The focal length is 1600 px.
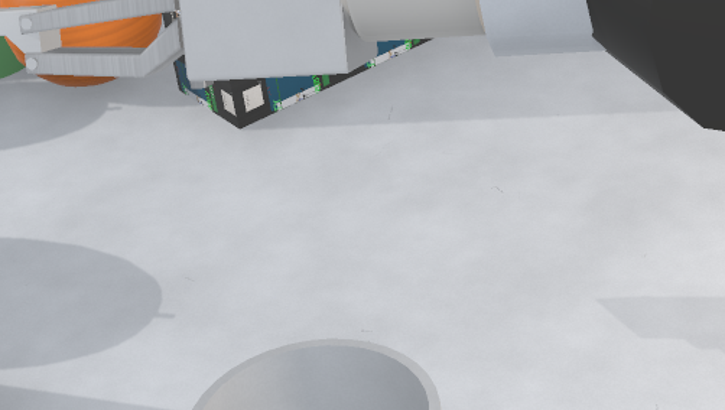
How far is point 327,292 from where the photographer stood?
0.64 m

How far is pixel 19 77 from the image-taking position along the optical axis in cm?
84.1

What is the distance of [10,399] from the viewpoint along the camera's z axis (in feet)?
2.00

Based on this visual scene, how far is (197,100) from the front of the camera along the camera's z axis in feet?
2.59

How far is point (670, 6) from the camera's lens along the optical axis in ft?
1.58

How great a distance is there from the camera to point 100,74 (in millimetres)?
593

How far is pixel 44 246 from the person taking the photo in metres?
0.70

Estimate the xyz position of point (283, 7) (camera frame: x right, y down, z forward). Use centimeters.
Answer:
(-2.7, -6.9, 55.7)

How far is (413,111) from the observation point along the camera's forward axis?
0.75m

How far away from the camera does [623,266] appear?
62.9 centimetres
